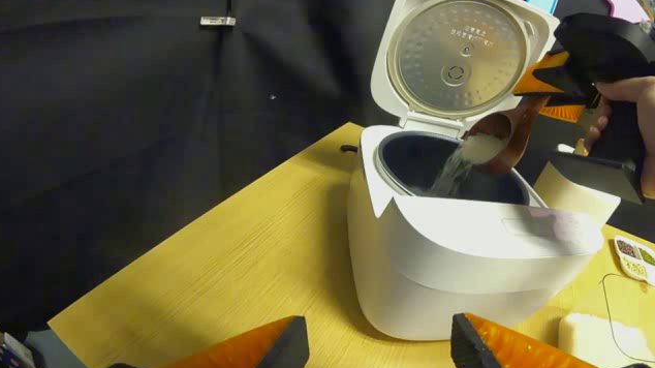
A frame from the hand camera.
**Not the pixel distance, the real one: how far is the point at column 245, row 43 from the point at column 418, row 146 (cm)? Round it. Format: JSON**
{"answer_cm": 61}

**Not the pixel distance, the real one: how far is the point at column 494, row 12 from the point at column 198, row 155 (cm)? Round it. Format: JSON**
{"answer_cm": 83}

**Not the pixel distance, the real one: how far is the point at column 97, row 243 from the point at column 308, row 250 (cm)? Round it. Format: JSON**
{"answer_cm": 65}

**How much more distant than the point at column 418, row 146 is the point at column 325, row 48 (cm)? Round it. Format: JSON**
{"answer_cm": 32}

